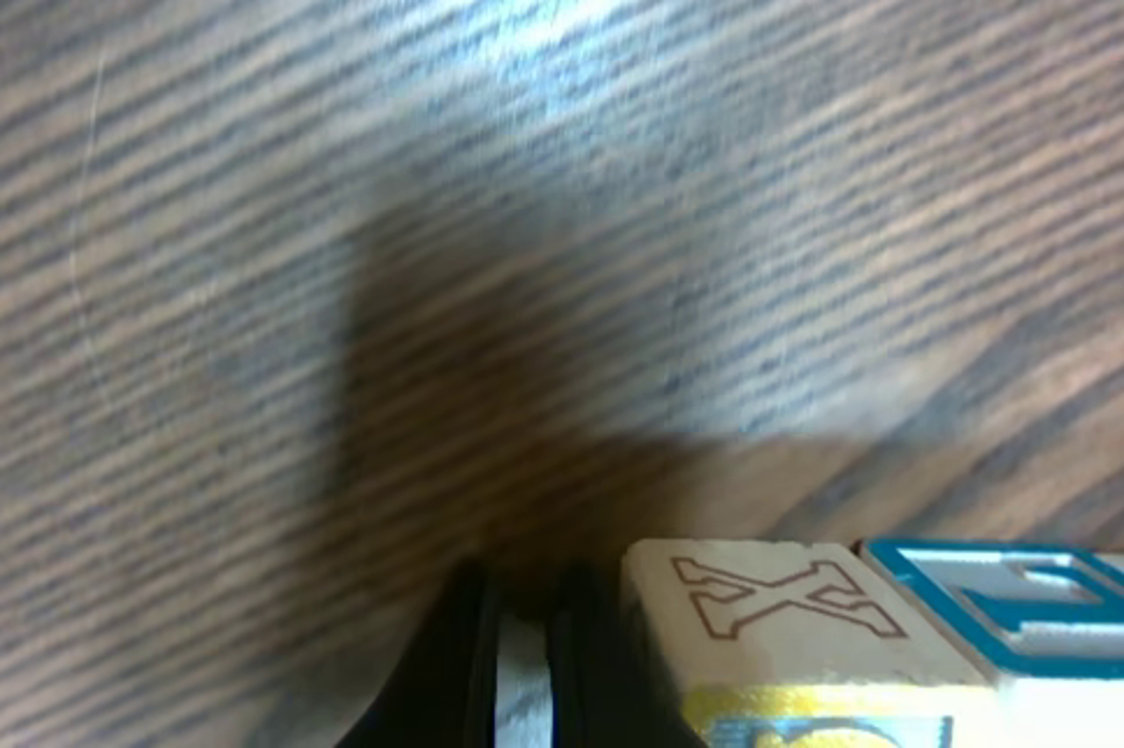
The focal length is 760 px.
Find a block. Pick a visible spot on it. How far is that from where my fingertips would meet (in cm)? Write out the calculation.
Where the fingertips would meet: pixel (511, 599), depth ≈ 9.5 cm
Block: pixel (802, 658), depth ≈ 7.4 cm
Ahead = object depth - fingertip depth = 7.4 - 9.5 = -2.1 cm
Right of the fingertips ≈ 2.9 cm
Down from the fingertips ≈ -0.1 cm
Distance = √(ahead² + right² + down²) = √((-2.1)² + 2.9² + (-0.1)²) = 3.6 cm
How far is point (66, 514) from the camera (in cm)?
9.3
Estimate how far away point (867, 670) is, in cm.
7.2
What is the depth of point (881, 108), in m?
0.087
